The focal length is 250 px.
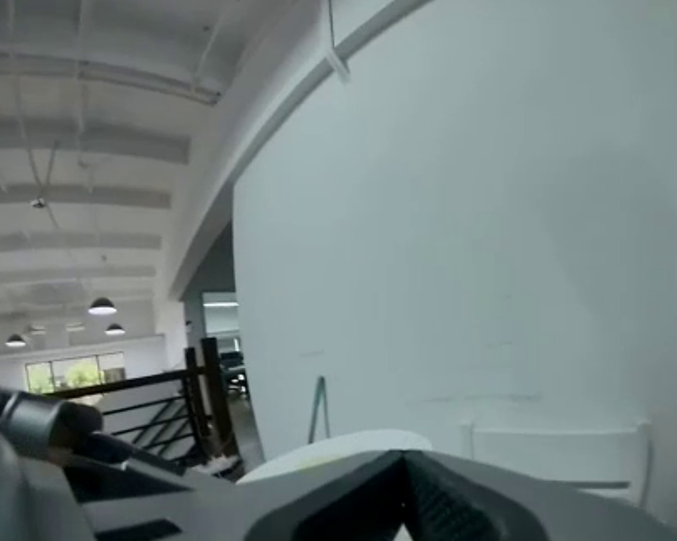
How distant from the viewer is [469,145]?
490 millimetres

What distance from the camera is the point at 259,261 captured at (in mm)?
1201

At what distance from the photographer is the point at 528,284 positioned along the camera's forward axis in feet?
1.217

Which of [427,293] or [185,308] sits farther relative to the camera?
[185,308]

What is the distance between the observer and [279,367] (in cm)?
102.2

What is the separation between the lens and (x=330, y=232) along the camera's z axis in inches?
32.14

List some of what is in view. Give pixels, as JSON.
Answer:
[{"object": "plate", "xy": [320, 454]}]

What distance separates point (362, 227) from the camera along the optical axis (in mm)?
710

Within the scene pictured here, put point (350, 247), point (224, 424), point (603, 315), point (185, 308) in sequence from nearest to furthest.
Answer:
point (603, 315) → point (350, 247) → point (224, 424) → point (185, 308)

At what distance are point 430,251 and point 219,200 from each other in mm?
1651

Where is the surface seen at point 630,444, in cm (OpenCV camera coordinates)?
(43.5, 24.8, 15.8)

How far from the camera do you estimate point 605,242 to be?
0.276 metres

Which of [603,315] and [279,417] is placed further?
[279,417]

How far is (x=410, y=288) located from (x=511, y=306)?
0.234 metres

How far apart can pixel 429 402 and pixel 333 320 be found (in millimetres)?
381

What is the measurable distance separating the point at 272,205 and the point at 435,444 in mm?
1080

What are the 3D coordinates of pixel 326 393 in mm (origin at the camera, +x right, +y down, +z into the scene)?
(-53, 401, 782)

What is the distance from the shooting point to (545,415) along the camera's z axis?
0.995 feet
